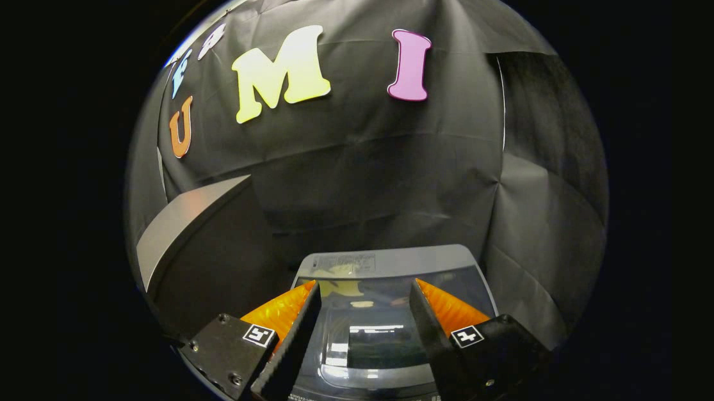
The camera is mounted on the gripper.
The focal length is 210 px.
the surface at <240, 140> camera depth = 602 mm
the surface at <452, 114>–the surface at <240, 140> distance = 700 mm
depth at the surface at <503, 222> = 569 mm
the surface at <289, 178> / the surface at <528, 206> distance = 766 mm
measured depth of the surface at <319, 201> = 684 mm
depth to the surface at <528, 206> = 459 mm
